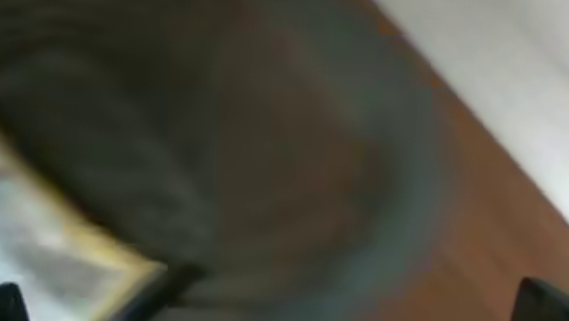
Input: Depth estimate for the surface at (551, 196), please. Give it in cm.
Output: About 61.1 cm.
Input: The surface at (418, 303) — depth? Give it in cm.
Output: About 51.8 cm.
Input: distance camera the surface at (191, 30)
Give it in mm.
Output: About 490 mm.
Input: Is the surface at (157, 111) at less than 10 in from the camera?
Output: No.
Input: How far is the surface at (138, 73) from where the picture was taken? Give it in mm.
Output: About 465 mm.
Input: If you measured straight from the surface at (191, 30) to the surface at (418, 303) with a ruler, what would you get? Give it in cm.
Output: About 33.5 cm.
